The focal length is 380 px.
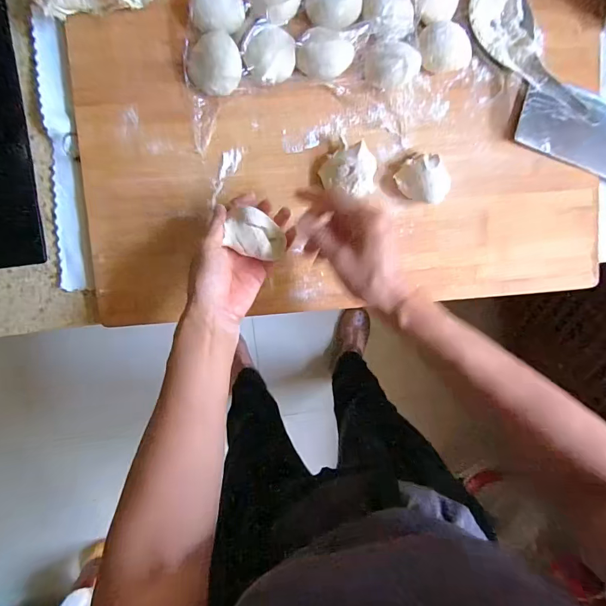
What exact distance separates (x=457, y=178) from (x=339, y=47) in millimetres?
205

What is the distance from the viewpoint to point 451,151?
480 mm

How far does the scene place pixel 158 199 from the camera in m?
0.450

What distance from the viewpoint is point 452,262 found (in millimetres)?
505

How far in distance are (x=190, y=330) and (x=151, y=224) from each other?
0.171 metres

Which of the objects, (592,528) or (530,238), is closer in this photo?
(592,528)

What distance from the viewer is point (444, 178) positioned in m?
0.466

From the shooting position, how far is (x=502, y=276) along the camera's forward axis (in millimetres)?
518

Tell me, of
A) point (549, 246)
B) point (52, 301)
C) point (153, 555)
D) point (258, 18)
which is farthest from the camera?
point (549, 246)

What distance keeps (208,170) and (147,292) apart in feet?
0.540

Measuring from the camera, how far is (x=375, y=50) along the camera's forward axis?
441 mm

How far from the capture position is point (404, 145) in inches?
18.94

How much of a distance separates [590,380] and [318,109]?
2.512 feet

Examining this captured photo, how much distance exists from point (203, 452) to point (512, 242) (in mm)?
449

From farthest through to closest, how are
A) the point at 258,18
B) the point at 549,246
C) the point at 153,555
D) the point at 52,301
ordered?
the point at 549,246
the point at 52,301
the point at 258,18
the point at 153,555

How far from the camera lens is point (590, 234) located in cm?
51.7

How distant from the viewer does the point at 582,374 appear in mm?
819

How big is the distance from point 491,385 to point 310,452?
0.532 m

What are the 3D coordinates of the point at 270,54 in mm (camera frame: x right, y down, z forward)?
(-37, -275, 419)

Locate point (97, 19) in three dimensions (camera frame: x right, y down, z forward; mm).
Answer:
(-234, -321, 419)

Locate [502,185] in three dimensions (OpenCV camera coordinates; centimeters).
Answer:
(24.9, -14.7, 49.4)

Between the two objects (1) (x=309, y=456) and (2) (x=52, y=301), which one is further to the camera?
(1) (x=309, y=456)

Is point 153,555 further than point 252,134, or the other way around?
point 252,134
